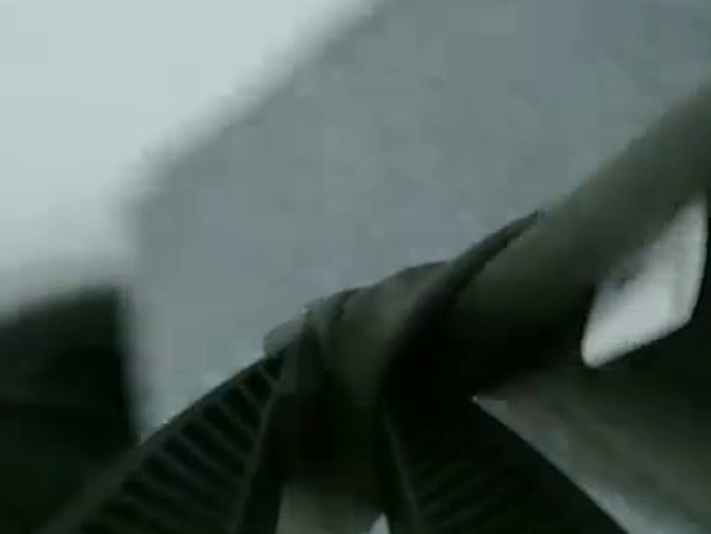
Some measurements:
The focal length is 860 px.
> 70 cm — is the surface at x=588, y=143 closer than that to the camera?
yep
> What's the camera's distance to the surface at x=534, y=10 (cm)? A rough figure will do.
44 cm
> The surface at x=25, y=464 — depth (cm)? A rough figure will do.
58 cm
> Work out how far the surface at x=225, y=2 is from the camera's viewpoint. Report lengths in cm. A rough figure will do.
50 cm
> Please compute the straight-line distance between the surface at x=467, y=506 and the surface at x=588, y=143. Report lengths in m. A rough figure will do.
0.33 m
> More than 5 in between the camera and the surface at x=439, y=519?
nope
